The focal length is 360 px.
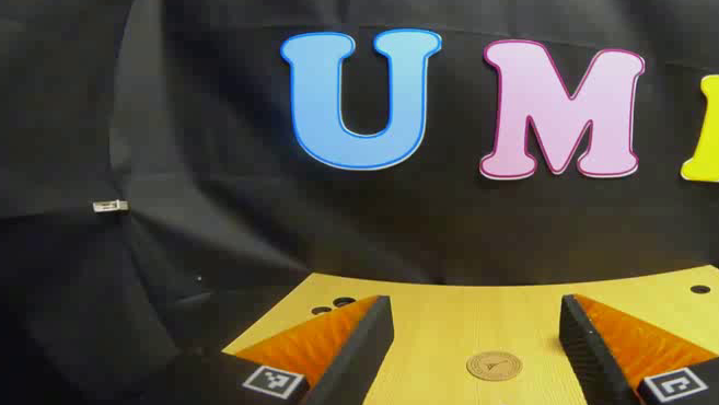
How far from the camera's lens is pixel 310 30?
2.145ft

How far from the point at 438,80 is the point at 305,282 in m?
0.61

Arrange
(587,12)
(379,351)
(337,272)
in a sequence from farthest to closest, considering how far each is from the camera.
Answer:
(337,272), (587,12), (379,351)

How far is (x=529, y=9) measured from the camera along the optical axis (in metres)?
0.55

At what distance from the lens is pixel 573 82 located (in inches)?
22.10

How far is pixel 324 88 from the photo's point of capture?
67.7 centimetres

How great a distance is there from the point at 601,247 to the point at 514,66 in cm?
51.0

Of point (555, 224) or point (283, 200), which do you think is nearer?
point (555, 224)

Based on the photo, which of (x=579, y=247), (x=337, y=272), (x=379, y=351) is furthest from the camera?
(x=337, y=272)

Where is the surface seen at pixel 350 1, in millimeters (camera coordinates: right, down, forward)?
(-49, -456, 618)

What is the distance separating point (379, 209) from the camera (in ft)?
2.52

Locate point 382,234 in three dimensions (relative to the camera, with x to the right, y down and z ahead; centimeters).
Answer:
(4.9, 8.2, 79.1)

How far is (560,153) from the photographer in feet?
2.01

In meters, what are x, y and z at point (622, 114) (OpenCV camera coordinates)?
(0.530, -0.195, 0.546)

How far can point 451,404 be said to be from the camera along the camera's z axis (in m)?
0.43

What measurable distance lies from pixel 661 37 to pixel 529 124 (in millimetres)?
400

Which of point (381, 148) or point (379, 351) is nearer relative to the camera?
point (379, 351)

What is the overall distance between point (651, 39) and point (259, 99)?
34.60 inches

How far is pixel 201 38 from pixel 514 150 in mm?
778

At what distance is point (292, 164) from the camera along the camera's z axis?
762 millimetres

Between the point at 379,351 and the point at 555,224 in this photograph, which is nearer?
the point at 379,351

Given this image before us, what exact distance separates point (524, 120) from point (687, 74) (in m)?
0.43

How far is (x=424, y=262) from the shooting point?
79.4cm
